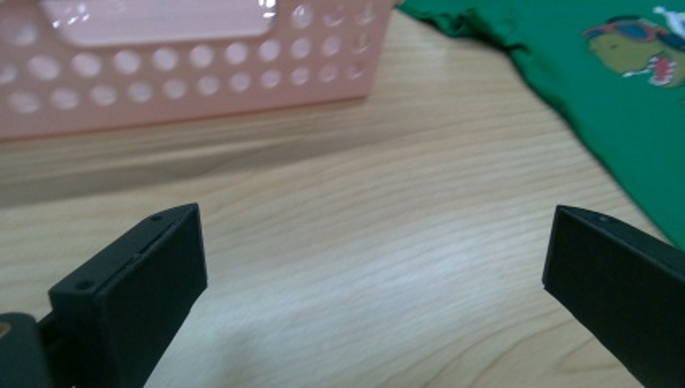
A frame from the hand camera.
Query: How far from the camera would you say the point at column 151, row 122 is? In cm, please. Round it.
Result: 17 cm
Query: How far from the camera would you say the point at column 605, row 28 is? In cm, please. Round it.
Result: 29 cm
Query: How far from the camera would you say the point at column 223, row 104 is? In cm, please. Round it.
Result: 18 cm
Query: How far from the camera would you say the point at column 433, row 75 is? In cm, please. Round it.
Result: 23 cm
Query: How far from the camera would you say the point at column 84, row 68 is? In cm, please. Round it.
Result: 15 cm
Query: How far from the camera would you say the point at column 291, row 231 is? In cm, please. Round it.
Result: 15 cm
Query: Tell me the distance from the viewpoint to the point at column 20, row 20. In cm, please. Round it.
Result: 13 cm
